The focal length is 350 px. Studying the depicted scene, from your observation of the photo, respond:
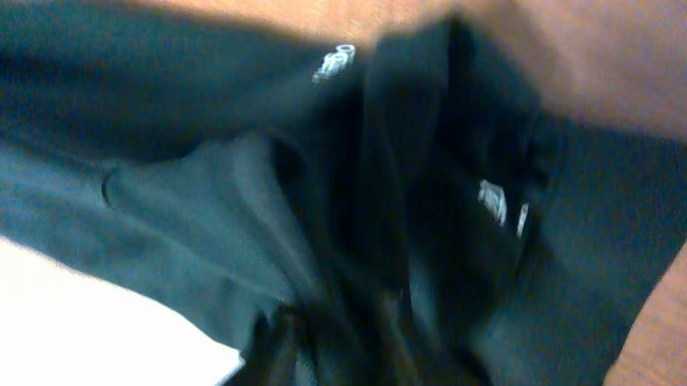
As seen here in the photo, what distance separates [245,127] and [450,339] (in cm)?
16.6

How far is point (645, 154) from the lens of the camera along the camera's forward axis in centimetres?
15.8

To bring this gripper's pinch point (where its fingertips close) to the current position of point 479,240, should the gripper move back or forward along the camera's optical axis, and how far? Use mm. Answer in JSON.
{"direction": "forward", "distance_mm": 86}

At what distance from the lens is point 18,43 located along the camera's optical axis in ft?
0.799

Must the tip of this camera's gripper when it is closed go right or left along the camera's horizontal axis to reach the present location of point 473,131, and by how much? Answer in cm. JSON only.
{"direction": "right", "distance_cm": 6.7}

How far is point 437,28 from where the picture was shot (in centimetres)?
16.9

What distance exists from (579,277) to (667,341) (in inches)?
2.06

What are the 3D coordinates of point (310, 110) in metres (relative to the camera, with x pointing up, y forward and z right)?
(0.044, 0.190, -0.016)

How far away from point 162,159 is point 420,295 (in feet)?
0.581

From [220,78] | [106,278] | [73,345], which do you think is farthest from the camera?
[73,345]

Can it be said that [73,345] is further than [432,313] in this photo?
Yes

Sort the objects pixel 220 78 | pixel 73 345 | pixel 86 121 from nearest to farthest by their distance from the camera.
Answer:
pixel 220 78
pixel 86 121
pixel 73 345

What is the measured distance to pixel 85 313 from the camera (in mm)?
272

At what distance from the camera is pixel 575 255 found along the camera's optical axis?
0.169m

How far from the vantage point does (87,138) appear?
0.235m

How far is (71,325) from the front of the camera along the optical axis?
281 millimetres

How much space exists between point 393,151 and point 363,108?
0.091ft

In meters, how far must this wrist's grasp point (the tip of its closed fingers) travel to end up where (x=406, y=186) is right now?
0.098

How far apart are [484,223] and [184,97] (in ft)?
0.637

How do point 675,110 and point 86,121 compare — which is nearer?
point 675,110

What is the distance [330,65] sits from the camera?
0.190 meters

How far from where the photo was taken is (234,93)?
211 mm

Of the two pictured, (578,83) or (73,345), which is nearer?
(578,83)

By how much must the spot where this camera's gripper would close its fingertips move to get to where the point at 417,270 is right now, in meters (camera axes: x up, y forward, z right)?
(-0.007, 0.089, 0.041)

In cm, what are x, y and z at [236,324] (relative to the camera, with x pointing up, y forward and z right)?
(-9.0, 23.5, -7.0)

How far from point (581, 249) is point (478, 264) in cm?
4.8

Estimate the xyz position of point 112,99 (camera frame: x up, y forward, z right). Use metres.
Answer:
(0.062, 0.233, -0.154)
